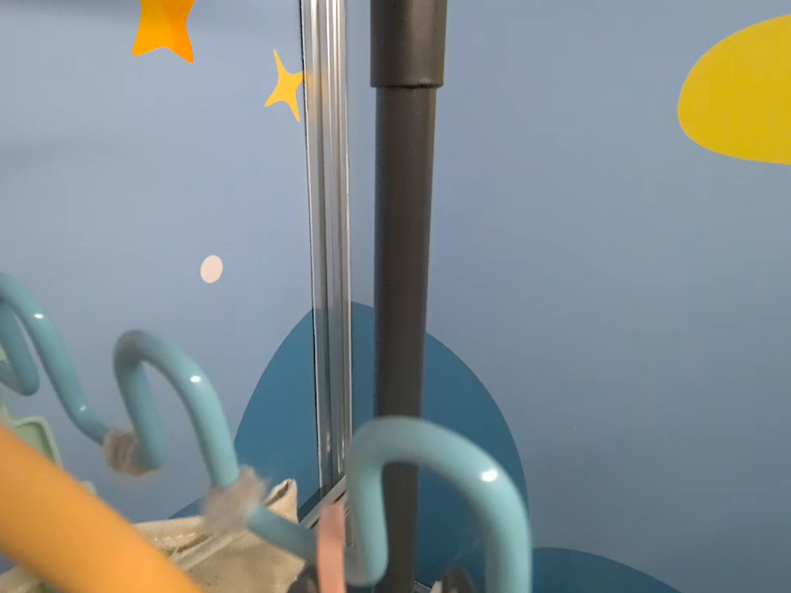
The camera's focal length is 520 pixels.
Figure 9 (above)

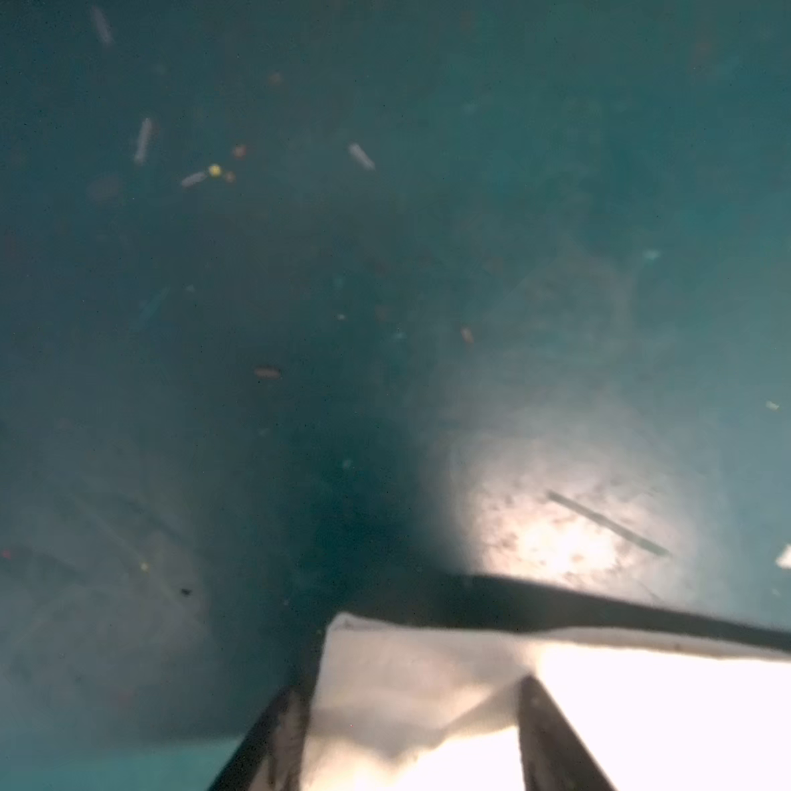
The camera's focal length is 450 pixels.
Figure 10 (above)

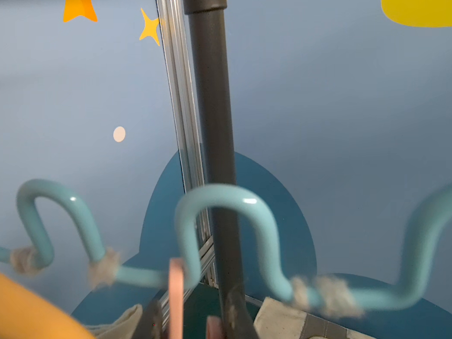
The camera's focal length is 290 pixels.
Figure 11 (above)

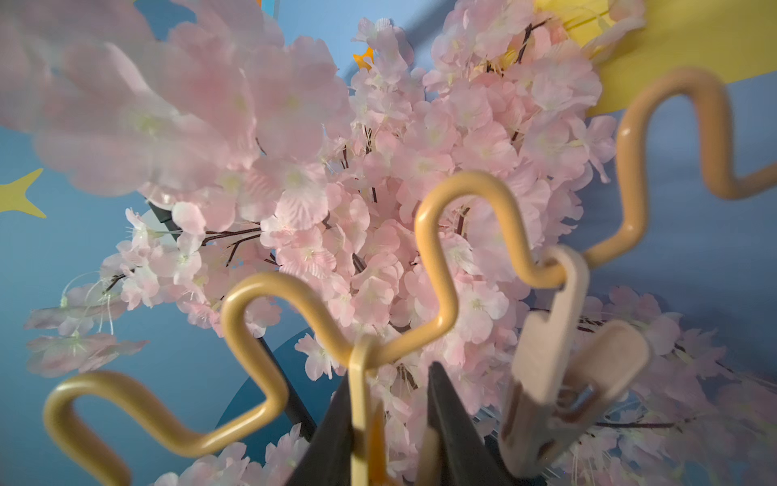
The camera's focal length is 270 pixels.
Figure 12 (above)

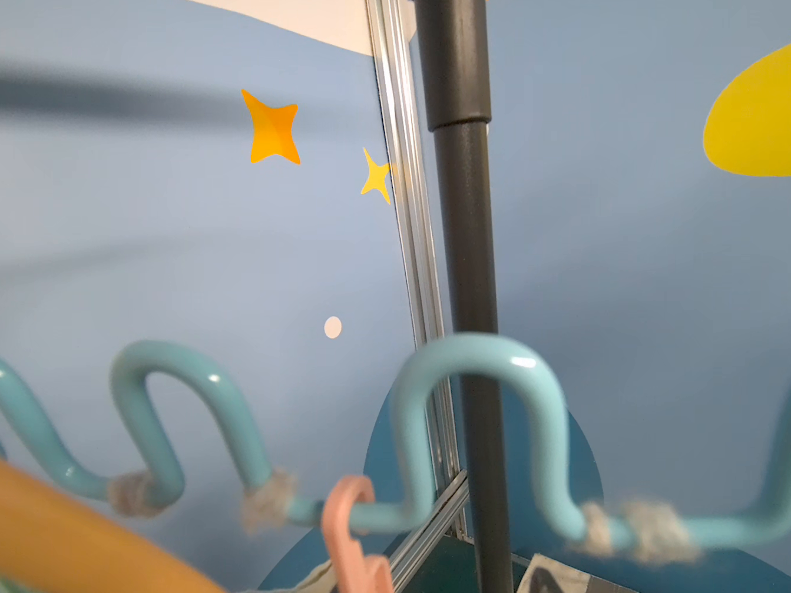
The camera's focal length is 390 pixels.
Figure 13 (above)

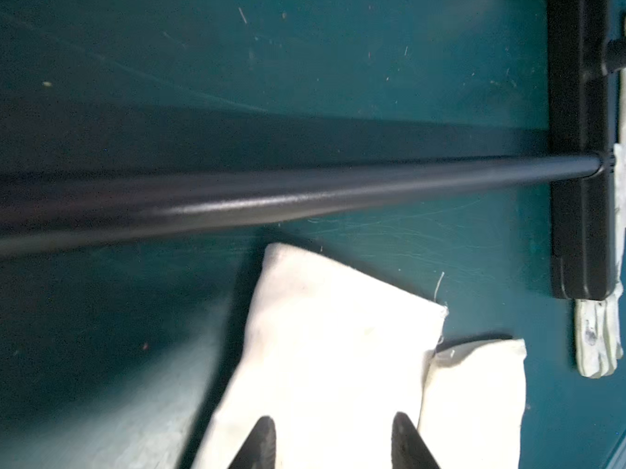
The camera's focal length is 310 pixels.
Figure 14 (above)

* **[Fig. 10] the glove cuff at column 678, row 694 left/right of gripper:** right
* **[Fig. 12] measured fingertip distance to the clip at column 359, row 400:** 19 millimeters
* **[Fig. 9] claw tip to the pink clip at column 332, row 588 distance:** 15 millimeters
